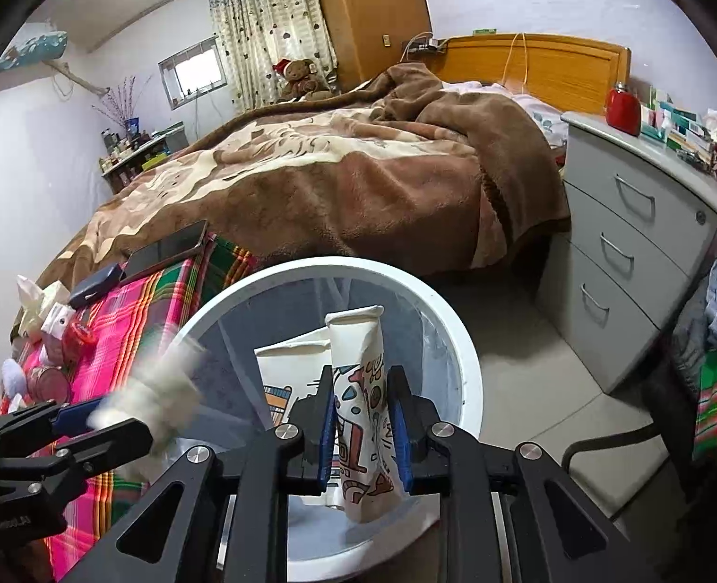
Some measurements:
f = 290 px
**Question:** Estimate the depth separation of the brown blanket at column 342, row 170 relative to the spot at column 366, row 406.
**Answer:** roughly 46.1 cm

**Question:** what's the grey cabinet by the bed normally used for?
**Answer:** storing things in its drawers

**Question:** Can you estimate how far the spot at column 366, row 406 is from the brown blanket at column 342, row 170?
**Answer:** roughly 54.0 cm

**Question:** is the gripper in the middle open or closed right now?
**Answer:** partly closed, around something

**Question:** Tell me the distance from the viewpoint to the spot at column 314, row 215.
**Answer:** roughly 52.6 cm

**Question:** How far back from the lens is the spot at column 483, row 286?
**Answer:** roughly 86.1 cm

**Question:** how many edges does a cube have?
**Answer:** a cube has 12 edges.

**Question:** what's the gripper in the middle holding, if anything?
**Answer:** it's holding a crumpled white paper item with colorful printed drawings on it.

